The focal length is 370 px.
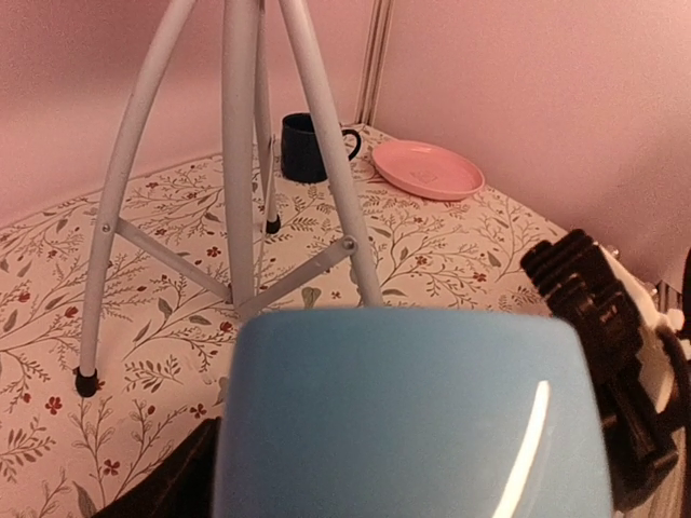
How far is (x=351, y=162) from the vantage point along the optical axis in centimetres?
62.7

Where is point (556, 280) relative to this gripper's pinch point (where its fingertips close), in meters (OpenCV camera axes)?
(0.063, -0.044, 0.003)

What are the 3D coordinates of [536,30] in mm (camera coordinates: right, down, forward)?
(338, -390, 500)

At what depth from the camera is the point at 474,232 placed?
0.506 metres

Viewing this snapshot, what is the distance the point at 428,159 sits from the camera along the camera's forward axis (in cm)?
66.0

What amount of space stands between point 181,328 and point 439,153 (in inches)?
21.70

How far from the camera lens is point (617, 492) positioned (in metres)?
0.108

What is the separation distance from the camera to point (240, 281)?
0.275m

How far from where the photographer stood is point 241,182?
223mm

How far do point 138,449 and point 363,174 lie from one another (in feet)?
1.651

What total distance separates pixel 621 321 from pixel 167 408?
289 mm

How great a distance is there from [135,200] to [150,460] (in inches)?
14.36

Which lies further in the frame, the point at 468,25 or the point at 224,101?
the point at 468,25

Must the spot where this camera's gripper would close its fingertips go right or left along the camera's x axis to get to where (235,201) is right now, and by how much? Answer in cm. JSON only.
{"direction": "left", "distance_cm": 6.9}

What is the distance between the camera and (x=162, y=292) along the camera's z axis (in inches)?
13.36

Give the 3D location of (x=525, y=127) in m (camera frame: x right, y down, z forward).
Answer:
(0.336, -0.232, 0.593)

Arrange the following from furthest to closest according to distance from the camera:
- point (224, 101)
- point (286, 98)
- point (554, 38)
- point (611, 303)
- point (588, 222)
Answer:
point (286, 98), point (588, 222), point (554, 38), point (224, 101), point (611, 303)

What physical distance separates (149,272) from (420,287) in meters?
0.296

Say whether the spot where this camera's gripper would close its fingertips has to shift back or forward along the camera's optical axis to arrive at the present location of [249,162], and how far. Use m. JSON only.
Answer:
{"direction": "forward", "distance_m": 0.124}

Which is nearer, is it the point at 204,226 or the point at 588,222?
the point at 204,226

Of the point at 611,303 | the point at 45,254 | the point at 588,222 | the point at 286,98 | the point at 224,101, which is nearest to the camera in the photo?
the point at 611,303

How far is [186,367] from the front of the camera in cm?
28.0

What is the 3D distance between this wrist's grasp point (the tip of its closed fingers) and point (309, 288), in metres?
0.283

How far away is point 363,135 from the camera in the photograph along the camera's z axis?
747 mm

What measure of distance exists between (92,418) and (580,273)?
0.321 meters

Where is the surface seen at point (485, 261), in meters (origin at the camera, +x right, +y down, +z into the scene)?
(0.186, 0.010, 0.455)
